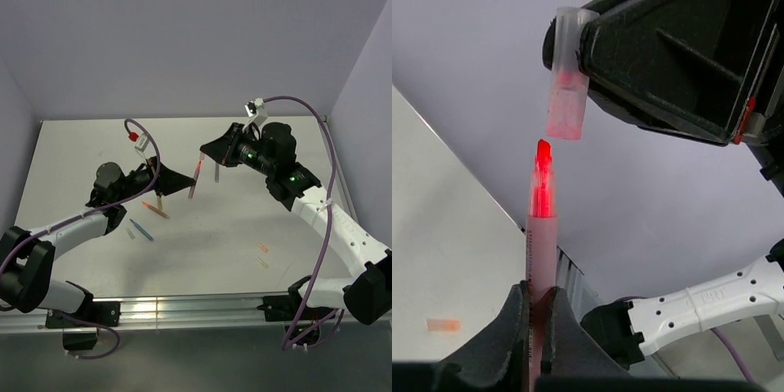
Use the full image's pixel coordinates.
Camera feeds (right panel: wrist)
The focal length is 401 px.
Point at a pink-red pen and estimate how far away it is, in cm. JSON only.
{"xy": [539, 218], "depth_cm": 13.5}
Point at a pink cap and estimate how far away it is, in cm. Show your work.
Position in the image: (566, 86)
Endpoints: (552, 71), (584, 75)
Apparent size = sqrt((584 - 552)^2 + (75 - 71)^2) = 32 px
Real size: about 1.0 cm
Distance from the camera = focal length * real size / apparent size = 401 * 1.0 / 32 = 12.5 cm
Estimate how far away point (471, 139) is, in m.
0.713
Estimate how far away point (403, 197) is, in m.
0.516
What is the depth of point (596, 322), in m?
0.525
